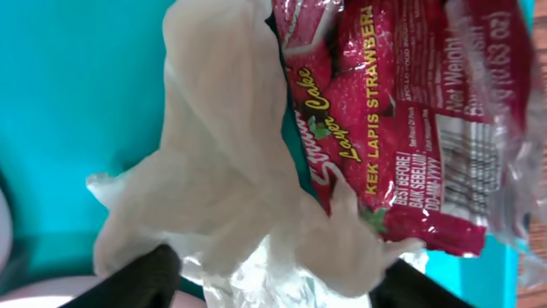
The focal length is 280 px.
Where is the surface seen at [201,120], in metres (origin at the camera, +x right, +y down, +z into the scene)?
(-0.024, -0.011, 0.093)

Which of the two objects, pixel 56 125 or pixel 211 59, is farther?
pixel 56 125

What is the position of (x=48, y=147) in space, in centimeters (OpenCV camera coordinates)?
(-9.0, -0.3, 11.2)

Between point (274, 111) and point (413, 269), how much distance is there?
0.203ft

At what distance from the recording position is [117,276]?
6.7 centimetres

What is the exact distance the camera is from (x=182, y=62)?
0.292 ft

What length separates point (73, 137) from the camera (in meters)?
0.111

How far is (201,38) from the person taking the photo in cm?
8.7

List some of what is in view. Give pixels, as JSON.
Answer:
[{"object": "small red wrapper", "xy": [388, 119]}, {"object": "crumpled white napkin", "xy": [222, 163]}]

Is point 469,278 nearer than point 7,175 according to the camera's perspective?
No

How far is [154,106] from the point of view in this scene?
10.6 cm

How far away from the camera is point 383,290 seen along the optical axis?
3.13 inches

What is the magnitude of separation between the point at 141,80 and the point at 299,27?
0.194 feet

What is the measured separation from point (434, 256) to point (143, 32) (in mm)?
156

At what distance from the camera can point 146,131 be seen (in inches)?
4.33

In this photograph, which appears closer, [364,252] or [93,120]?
[364,252]

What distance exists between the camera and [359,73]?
8.6cm

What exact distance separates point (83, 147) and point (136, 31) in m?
0.051
